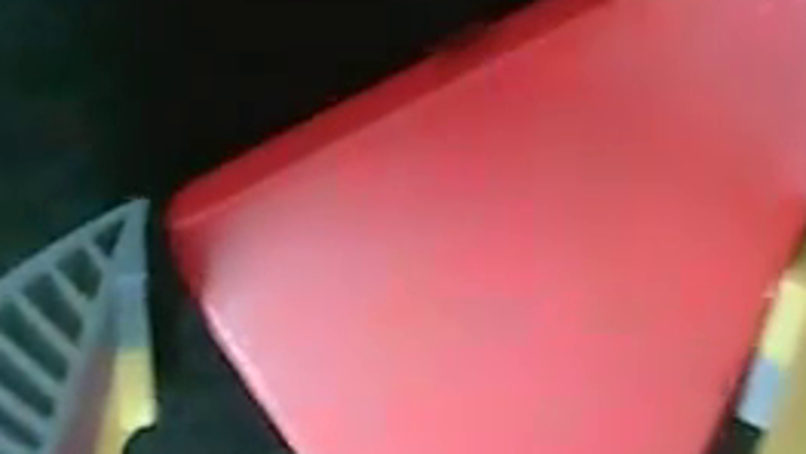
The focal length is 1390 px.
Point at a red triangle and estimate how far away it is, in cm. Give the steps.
Pixel: (482, 283)
Edge pixels: (333, 109), (760, 302)
Size in pixels = sqrt((760 - 333)^2 + (302 - 109)^2) = 469 px
True size: about 3.8 cm
Depth = focal length * true size / size in pixels = 1390 * 3.8 / 469 = 11.3 cm
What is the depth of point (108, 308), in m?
0.109
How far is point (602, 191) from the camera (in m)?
0.109
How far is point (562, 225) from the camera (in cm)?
11.1
